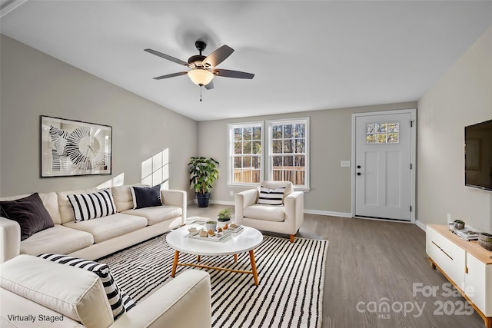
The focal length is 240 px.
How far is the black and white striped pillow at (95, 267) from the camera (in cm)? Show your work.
Edge pixels: (41, 254), (118, 317)
Real size ≈ 38.9 cm
Size in the image = sqrt((118 - 41)^2 + (317 - 254)^2) = 99 px
Depth = focal length * real size / size in the image = 240 * 38.9 / 99 = 94.3 cm
